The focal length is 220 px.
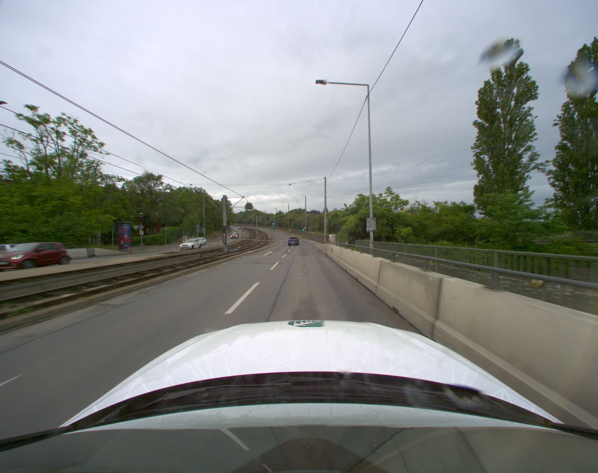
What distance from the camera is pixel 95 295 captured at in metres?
5.44

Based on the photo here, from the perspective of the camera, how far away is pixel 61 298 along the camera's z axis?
20.9ft

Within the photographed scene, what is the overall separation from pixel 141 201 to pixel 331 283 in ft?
202

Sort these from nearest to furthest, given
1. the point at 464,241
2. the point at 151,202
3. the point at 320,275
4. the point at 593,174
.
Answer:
the point at 320,275 → the point at 464,241 → the point at 593,174 → the point at 151,202

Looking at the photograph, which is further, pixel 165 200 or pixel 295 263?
pixel 165 200

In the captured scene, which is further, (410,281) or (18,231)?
(18,231)

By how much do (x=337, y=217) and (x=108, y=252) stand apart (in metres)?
31.7

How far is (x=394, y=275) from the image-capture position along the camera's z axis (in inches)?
191

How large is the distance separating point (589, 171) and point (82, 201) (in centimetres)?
6301

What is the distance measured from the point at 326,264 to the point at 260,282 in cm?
544

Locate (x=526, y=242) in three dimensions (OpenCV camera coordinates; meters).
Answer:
(20.84, 0.69, 20.92)

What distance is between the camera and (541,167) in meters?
28.3

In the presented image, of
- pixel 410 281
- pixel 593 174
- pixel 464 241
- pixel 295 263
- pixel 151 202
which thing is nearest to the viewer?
pixel 410 281

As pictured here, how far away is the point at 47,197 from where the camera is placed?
73.5 ft

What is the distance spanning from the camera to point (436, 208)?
30.1m

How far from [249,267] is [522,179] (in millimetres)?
36359

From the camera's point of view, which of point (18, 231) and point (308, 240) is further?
point (308, 240)

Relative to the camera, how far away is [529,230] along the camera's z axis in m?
19.8

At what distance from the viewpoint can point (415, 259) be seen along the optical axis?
27.4ft

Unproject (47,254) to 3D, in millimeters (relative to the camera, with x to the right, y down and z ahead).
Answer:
(-14938, 1099, 13058)

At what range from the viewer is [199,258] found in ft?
53.3

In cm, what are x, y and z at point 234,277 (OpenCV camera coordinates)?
(-259, 157, 851)

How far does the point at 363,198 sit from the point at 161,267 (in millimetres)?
16997
